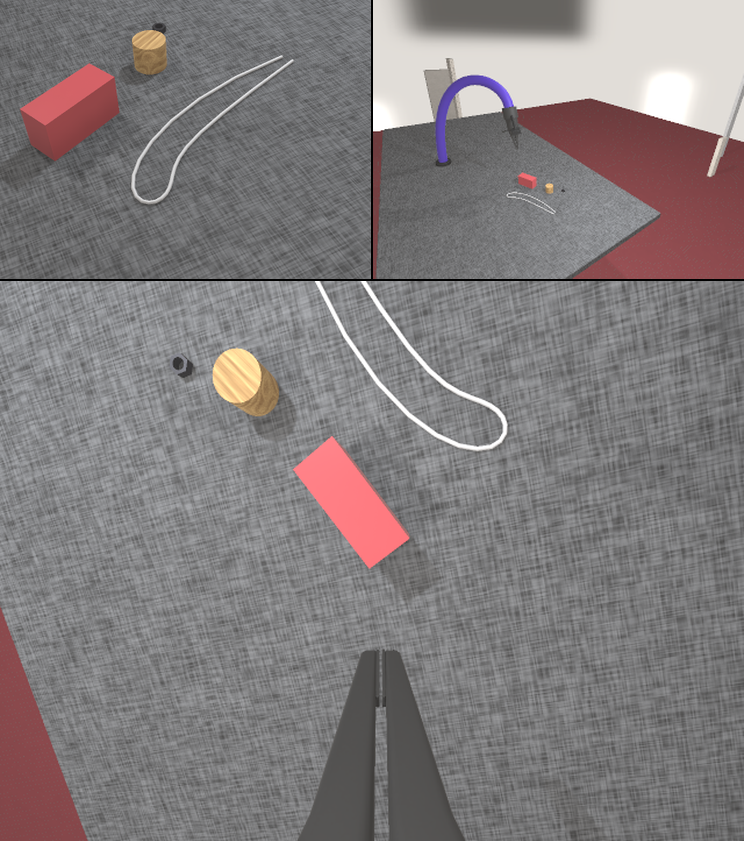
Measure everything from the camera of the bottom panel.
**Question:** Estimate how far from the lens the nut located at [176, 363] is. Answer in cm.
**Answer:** About 30.2 cm

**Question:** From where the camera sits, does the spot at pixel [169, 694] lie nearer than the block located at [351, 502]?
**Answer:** No

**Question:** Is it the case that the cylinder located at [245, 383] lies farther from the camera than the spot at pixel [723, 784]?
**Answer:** No

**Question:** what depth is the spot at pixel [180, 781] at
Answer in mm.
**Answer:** About 370 mm

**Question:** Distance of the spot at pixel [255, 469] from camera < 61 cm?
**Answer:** Yes

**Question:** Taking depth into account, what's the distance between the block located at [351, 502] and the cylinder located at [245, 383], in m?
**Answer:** About 0.128 m

